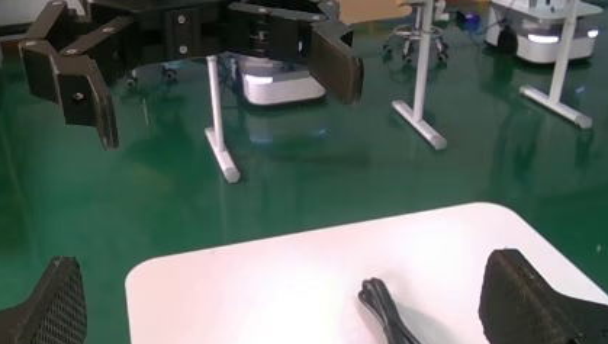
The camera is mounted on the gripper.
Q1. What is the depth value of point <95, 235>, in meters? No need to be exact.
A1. approximately 2.27 m

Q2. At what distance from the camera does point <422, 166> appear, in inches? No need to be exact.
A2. approximately 109 in

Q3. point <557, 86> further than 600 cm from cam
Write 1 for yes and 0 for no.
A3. 0

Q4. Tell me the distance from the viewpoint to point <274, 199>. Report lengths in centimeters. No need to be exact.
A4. approximately 251 cm

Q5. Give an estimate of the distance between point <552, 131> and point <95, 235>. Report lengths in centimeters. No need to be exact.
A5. approximately 212 cm

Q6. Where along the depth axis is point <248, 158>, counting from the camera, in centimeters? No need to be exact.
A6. approximately 284 cm

